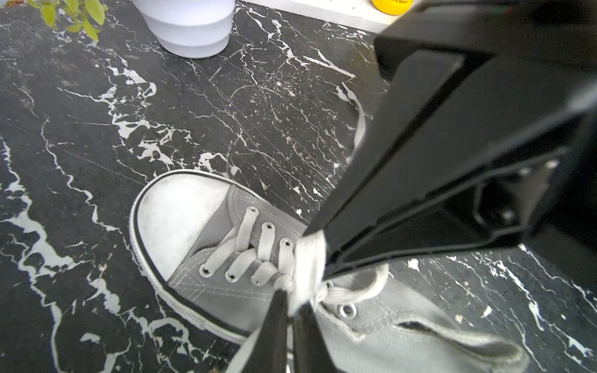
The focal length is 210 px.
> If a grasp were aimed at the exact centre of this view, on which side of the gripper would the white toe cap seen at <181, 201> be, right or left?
left
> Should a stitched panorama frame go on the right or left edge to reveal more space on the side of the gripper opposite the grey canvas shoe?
right
